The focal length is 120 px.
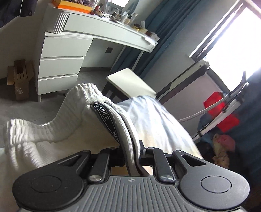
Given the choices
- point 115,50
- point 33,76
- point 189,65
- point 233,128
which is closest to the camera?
point 33,76

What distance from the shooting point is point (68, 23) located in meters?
0.505

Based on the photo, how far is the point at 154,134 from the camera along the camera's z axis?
0.327 m

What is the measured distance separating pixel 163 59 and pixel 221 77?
0.772 meters

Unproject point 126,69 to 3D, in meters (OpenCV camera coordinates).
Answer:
(-0.047, -0.414, 1.104)

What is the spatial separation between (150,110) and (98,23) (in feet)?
2.315

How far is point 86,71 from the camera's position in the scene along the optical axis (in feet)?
4.806

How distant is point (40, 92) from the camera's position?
761 mm

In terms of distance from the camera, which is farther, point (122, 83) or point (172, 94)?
point (122, 83)

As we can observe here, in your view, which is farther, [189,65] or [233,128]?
[189,65]

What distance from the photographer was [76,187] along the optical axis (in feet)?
0.160

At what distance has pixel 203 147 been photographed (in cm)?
96.6

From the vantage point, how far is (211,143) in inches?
38.87

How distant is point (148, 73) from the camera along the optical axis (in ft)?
5.216

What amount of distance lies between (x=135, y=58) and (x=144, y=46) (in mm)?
331

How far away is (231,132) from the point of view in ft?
3.307

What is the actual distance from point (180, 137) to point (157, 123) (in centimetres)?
9.9

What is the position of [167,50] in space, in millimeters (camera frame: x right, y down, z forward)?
(450, -793, 1353)

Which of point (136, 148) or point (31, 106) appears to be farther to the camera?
point (31, 106)

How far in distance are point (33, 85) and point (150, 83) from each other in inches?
55.33

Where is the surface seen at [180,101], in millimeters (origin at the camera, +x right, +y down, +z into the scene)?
(598, -141, 1382)

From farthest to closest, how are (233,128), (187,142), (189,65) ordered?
(189,65) → (233,128) → (187,142)

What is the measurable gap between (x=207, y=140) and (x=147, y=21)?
1.582 m
